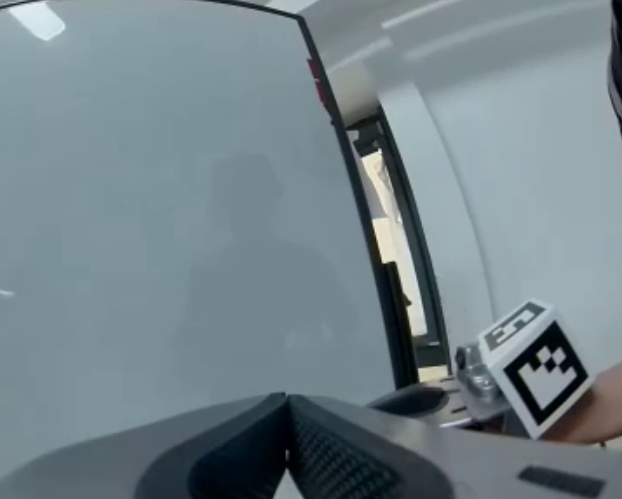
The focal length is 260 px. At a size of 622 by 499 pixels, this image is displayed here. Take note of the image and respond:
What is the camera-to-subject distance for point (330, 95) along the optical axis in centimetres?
43.8

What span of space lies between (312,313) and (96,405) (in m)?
0.257

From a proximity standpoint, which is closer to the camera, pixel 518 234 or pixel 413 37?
pixel 518 234

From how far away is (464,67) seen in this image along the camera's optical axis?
0.617 m

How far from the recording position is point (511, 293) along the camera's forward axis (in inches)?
21.19

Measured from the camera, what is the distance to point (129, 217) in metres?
0.246

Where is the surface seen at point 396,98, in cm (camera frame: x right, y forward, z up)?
(23.7, 65.8, 41.0)

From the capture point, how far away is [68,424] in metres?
0.163

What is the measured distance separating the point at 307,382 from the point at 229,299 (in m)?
0.133

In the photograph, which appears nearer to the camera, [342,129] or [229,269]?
[229,269]

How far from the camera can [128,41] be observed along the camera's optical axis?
0.295m

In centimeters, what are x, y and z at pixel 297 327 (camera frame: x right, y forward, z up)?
(-1.5, 29.7, -9.0)

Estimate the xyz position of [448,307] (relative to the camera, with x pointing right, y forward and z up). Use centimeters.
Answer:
(31.2, 55.5, -12.8)

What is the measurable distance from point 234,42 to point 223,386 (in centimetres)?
52.6

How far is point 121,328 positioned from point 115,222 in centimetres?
11.4

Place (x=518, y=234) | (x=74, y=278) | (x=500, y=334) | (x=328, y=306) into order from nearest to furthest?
(x=500, y=334) < (x=74, y=278) < (x=328, y=306) < (x=518, y=234)

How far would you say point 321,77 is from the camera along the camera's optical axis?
445 mm

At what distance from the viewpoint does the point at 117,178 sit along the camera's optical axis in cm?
24.9

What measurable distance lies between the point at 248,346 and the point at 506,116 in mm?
787

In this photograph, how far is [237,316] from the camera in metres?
0.271

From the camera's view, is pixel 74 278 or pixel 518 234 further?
pixel 518 234

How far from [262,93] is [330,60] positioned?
22.07 inches

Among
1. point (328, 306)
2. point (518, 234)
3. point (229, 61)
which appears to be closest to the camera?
point (328, 306)
